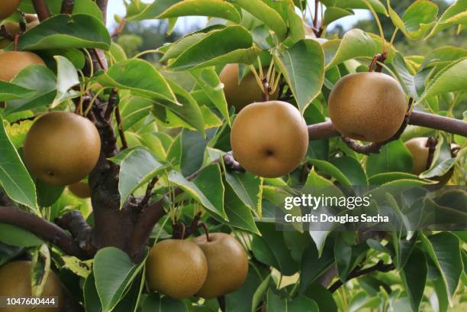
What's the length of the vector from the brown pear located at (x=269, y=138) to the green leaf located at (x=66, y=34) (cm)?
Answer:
23.5 cm
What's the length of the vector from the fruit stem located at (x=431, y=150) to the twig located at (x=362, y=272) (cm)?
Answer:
16.6 cm
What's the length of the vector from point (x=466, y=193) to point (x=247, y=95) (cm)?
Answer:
27.0 cm
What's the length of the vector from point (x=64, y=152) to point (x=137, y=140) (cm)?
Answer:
29.9 cm
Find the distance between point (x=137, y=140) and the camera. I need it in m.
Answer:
1.186 m
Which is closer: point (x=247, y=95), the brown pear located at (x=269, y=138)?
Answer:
the brown pear located at (x=269, y=138)
